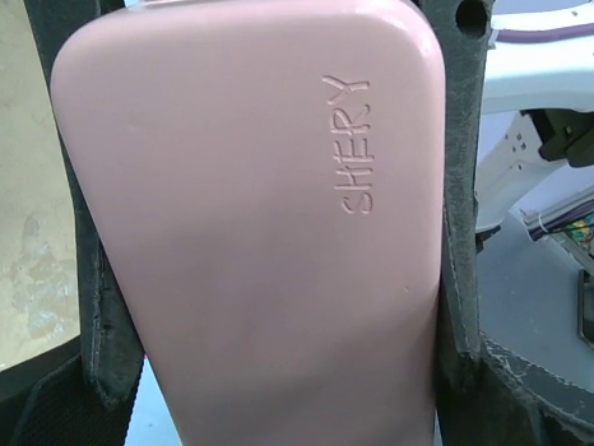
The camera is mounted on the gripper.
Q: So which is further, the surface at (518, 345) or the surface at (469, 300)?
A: The farther one is the surface at (518, 345).
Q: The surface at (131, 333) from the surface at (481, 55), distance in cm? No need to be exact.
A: Estimated: 10 cm.
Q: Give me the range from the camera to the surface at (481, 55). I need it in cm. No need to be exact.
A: 11 cm or so.
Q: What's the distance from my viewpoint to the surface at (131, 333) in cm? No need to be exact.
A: The camera is 12 cm from the surface at (131, 333).
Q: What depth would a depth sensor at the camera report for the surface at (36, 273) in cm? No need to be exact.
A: Roughly 46 cm.
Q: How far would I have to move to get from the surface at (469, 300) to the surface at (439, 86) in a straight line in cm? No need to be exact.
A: That's roughly 5 cm.
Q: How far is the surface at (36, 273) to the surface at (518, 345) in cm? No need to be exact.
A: Estimated: 69 cm.
